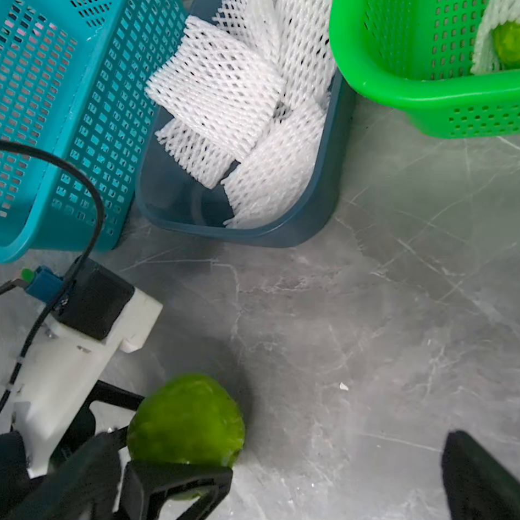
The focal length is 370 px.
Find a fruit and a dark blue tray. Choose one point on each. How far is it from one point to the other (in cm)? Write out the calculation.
Fruit: at (185, 427), depth ≈ 21.8 cm
Dark blue tray: at (178, 203), depth ≈ 33.5 cm
Offset across the image ≈ 14.0 cm
Depth offset = 33.5 - 21.8 = 11.7 cm
Straight-line distance = √(offset across the image² + depth offset²) = √(14.0² + 11.7²) = 18.2 cm
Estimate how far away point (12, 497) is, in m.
0.172
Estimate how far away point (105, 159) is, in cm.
35.0
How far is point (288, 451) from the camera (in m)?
0.256
